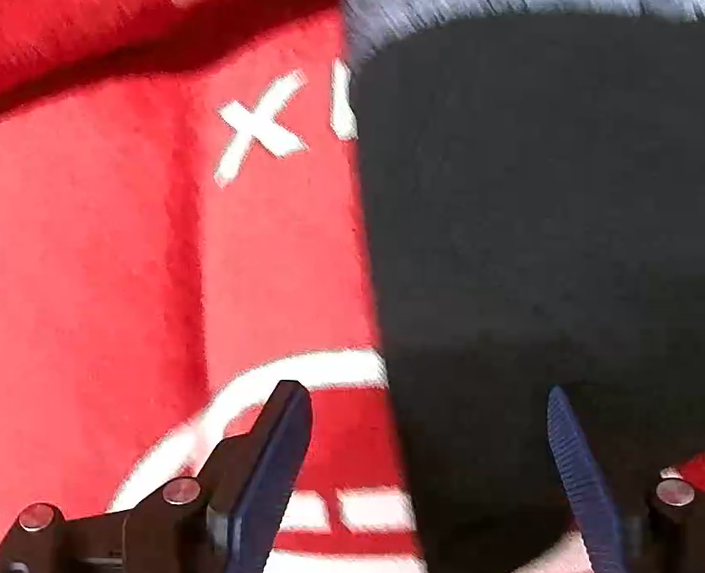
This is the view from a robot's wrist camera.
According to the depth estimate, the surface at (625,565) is 5.8 centimeters from the camera.
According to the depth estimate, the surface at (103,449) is 24.3 centimeters from the camera.
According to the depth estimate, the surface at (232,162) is 28.9 centimeters from the camera.
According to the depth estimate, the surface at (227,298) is 26.5 centimeters from the camera.
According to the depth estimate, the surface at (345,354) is 22.6 centimeters from the camera.
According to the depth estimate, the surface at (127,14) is 26.0 centimeters from the camera.
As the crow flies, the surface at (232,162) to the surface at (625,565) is 27.7 centimeters.
